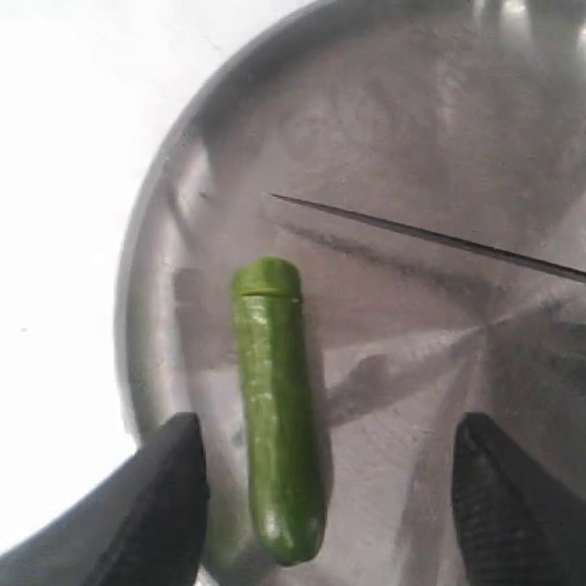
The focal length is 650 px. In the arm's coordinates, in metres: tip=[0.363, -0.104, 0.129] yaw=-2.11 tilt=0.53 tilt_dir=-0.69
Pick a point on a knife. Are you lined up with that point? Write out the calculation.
Knife: pixel (457, 244)
Spot straight below the gripper: (298, 430)
Error right in the image ≈ 0.060 m
Error up in the image ≈ 0.070 m
Image right, in the arm's axes = (cos(yaw), sin(yaw)) = (cos(-2.11), sin(-2.11)) = (-0.513, -0.858)
Image up, in the arm's axes = (-sin(yaw), cos(yaw)) = (0.858, -0.513)
Move = error right × image right + error up × image up = 0.060 × (-0.513, -0.858) + 0.070 × (0.858, -0.513) = (0.029, -0.087) m
Goal = tip + move = (0.363, -0.104) + (0.029, -0.087) = (0.392, -0.191) m
Length of the move = √(0.029² + (-0.087)²) = 0.092 m
Lined up (within 0.02 m)? 0.092 ≥ 0.02, so no
